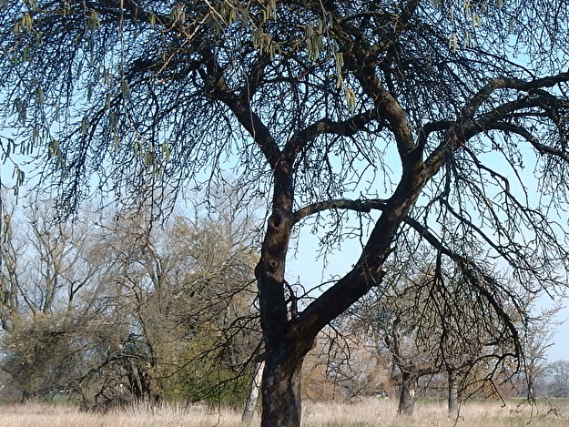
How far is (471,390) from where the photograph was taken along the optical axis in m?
11.7

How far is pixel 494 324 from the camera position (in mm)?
11015

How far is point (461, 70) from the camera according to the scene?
31.8ft

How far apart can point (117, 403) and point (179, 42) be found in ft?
79.4

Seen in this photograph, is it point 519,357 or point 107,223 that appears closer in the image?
point 519,357

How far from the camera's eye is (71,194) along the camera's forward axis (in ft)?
33.2

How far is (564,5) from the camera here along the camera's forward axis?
9.43m

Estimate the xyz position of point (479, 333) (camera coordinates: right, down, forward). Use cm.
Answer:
(223, 138, 1117)

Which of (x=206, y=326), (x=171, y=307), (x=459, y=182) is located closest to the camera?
(x=459, y=182)

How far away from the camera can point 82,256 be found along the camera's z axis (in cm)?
2530

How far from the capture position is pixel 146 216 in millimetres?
12132

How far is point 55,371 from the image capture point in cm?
3482

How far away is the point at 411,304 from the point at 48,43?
5055mm

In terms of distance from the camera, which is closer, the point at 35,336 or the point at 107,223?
the point at 107,223

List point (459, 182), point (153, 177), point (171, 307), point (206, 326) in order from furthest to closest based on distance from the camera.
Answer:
point (171, 307) → point (206, 326) → point (459, 182) → point (153, 177)

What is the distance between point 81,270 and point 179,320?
21.9 meters

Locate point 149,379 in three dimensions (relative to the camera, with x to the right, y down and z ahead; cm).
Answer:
(-391, 487, 3015)

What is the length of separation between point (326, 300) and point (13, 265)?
529 centimetres

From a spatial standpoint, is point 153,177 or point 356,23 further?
point 356,23

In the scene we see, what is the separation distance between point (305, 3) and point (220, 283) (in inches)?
240

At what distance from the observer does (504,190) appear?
32.8 feet

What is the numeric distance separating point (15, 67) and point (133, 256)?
330cm

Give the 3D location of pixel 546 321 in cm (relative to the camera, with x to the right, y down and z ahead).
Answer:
(427, 178, 1579)
